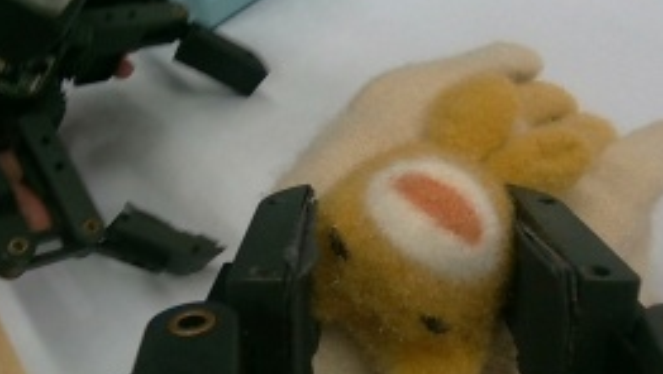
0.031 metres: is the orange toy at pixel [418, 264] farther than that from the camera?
Yep
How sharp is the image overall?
The image is somewhat soft and grainy, with little fine detail.
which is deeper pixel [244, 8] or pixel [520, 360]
pixel [244, 8]
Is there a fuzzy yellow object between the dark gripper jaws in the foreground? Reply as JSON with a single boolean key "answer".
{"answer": true}
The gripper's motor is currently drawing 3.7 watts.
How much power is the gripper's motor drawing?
The gripper's motor is drawing 3.7 watts.
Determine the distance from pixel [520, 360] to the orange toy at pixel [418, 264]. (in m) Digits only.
0.023
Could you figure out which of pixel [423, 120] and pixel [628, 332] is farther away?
pixel [423, 120]
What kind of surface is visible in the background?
A plain white surface
